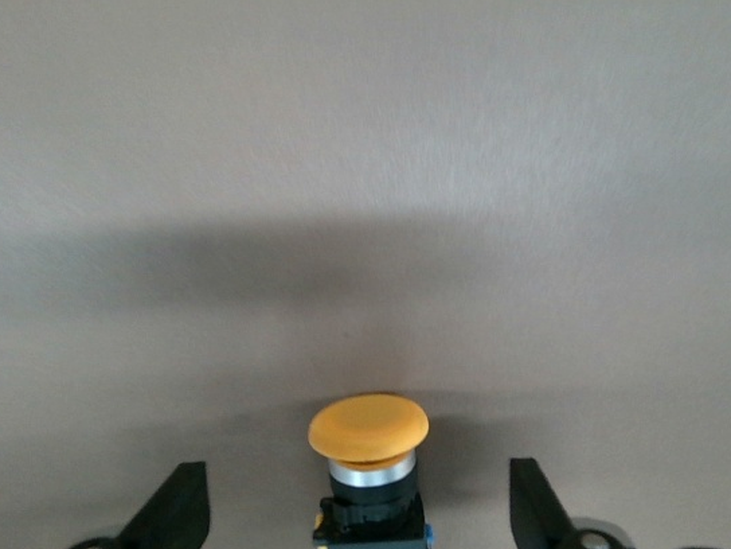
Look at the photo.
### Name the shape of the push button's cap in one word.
Round

### how far away is point (484, 135) from the button at (367, 431)
Round it.
Approx. 0.10 m

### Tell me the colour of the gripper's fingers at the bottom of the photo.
The gripper's fingers are black.

### What's the as-the-crow-flies distance from point (622, 275) to point (711, 530)? Round it.
Approx. 0.10 m

### Point (730, 491) — depth? Round it.
Approx. 0.18 m

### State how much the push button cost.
I can't tell what the push button cost from a photo.

